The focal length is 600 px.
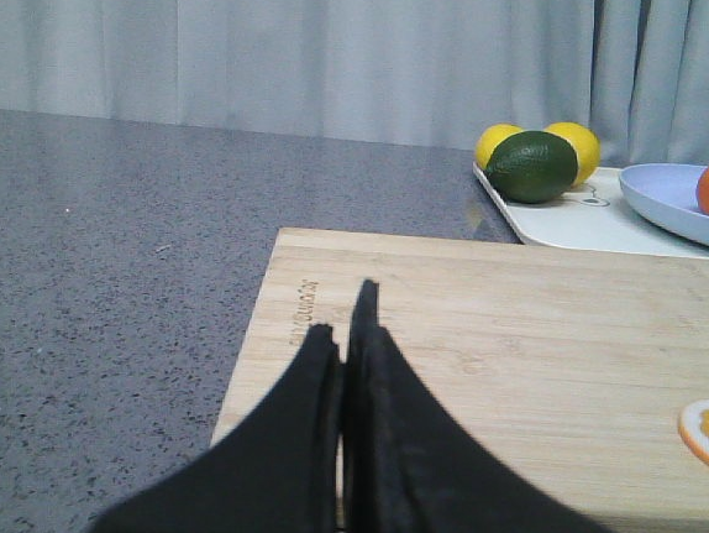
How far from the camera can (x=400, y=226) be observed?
1.607ft

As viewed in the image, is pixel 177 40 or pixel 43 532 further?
pixel 177 40

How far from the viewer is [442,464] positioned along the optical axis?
6.9cm

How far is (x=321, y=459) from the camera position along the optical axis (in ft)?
0.24

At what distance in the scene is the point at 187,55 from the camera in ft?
2.38

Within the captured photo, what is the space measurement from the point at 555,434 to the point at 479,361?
52mm

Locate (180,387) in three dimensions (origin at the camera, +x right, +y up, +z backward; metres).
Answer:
(-0.077, -0.053, -0.273)

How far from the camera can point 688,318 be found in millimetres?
343

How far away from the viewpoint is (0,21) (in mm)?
708

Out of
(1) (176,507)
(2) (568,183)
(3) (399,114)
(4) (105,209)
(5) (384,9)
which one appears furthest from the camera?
(3) (399,114)

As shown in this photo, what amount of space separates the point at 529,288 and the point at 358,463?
28.8 cm

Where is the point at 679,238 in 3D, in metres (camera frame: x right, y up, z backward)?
(0.276, 0.024, -0.517)

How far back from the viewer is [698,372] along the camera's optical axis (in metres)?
0.29

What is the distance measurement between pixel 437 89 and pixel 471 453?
2.388 ft

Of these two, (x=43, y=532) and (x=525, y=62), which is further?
(x=525, y=62)

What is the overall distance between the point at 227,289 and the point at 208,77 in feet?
1.52

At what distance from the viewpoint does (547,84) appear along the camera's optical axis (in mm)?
753

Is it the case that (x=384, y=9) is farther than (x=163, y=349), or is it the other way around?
(x=384, y=9)

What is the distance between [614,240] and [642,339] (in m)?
0.20

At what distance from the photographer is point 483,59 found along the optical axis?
0.74 m

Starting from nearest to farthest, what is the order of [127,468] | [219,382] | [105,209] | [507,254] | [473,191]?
[127,468] < [219,382] < [507,254] < [105,209] < [473,191]

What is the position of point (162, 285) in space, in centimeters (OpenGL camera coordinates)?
(-11.4, -1.1, -36.3)

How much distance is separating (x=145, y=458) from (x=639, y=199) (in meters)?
0.45
